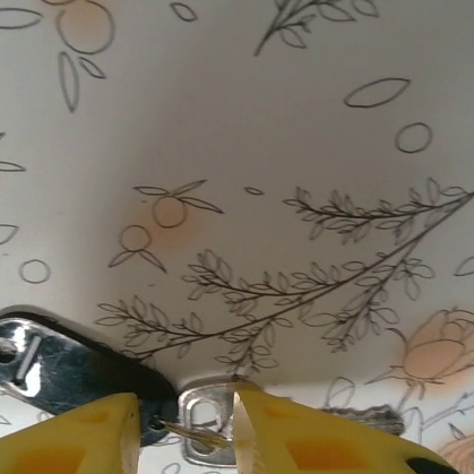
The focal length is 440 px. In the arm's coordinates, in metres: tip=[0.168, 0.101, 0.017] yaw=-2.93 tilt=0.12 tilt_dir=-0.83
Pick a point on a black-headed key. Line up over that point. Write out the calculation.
Black-headed key: at (59, 368)
Where the gripper would land: (188, 383)
Error right in the image ≈ -0.030 m
Error up in the image ≈ 0.004 m
Image right, in the arm's axes = (cos(yaw), sin(yaw)) = (cos(-2.93), sin(-2.93)) = (-0.978, -0.210)
Image up, in the arm's axes = (-sin(yaw), cos(yaw)) = (0.210, -0.978)
Move = error right × image right + error up × image up = -0.030 × (-0.978, -0.210) + 0.004 × (0.210, -0.978) = (0.030, 0.002) m
Target = tip + move = (0.168, 0.101) + (0.030, 0.002) = (0.198, 0.103) m
Length of the move = √(0.030² + 0.002²) = 0.030 m
Lined up before moving (within 0.02 m)? 0.030 ≥ 0.02, so no
